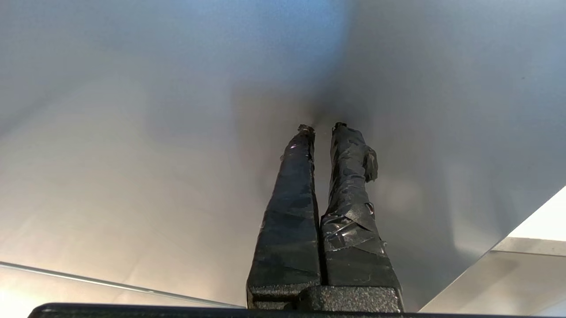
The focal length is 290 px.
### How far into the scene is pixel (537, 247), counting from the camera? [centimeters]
37.8 centimeters.

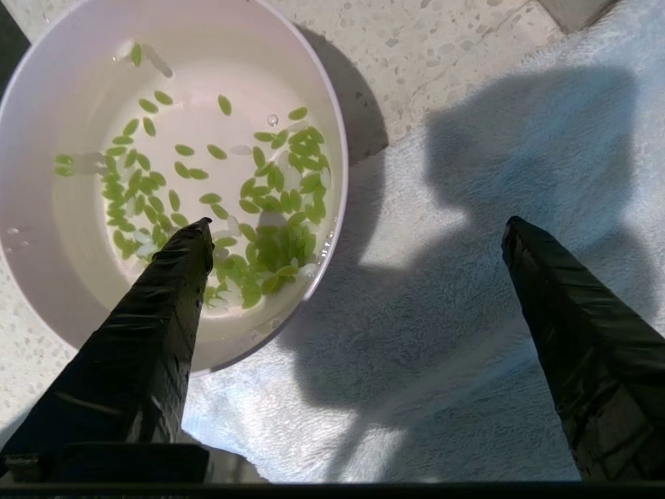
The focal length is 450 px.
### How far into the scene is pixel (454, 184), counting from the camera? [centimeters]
14.1 centimeters.

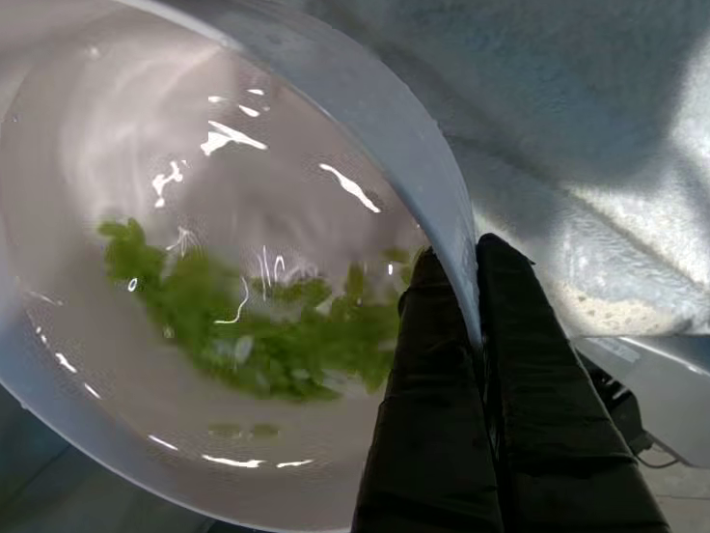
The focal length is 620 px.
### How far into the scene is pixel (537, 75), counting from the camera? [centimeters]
20.3 centimeters.

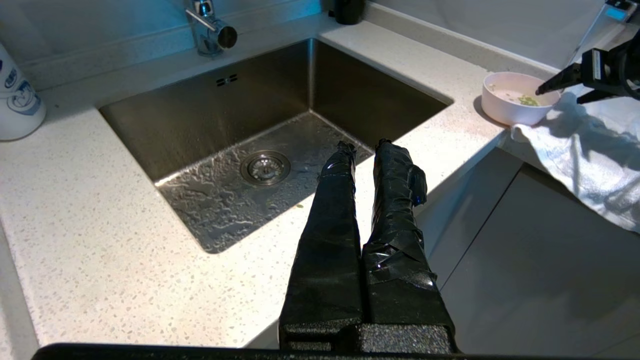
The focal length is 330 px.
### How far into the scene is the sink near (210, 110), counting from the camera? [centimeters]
69.7 centimeters.

